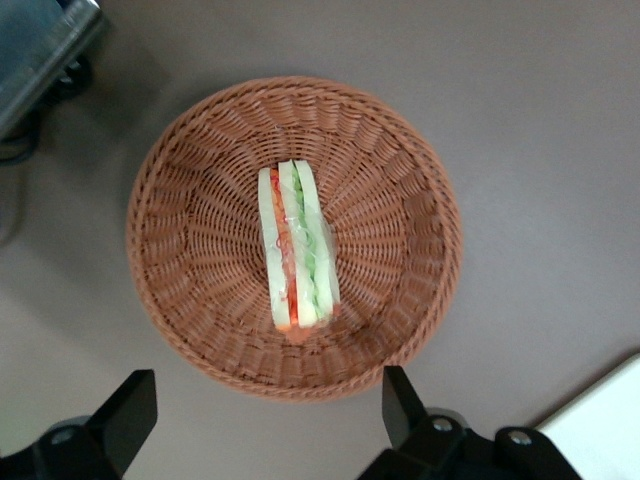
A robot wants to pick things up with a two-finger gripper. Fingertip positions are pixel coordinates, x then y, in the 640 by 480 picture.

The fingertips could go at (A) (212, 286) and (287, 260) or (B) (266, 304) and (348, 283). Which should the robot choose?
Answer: B

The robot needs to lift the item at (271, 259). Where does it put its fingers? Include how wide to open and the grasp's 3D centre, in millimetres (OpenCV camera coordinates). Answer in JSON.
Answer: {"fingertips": [[246, 248], [350, 245]], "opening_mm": 86, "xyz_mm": [-20, 2, 319]}

